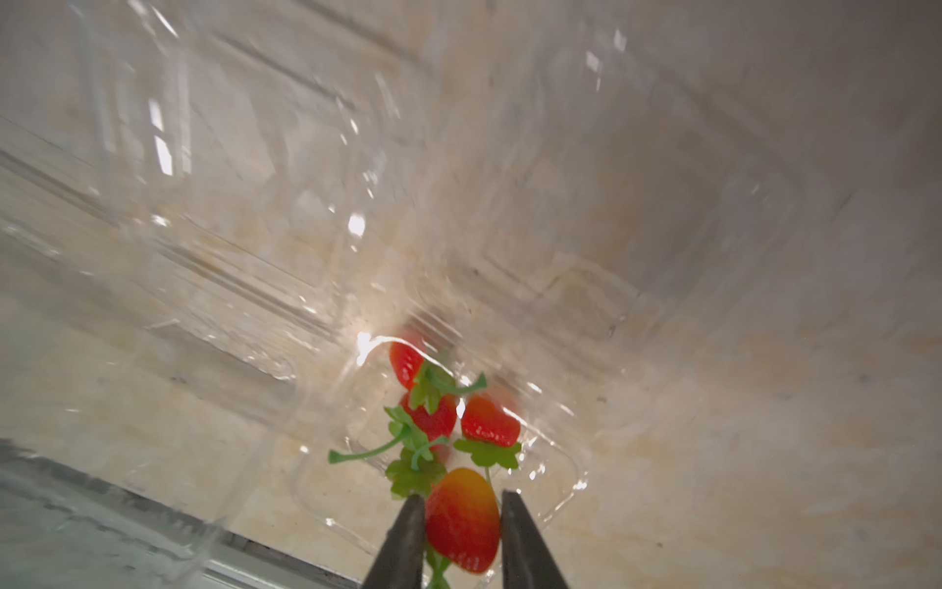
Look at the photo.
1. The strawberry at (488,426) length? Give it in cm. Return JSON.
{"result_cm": 2.4}
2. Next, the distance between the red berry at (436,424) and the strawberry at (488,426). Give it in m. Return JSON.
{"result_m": 0.022}
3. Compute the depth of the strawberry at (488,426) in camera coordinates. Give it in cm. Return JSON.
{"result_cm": 13.5}
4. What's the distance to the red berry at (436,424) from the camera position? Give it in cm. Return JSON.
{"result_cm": 14.0}
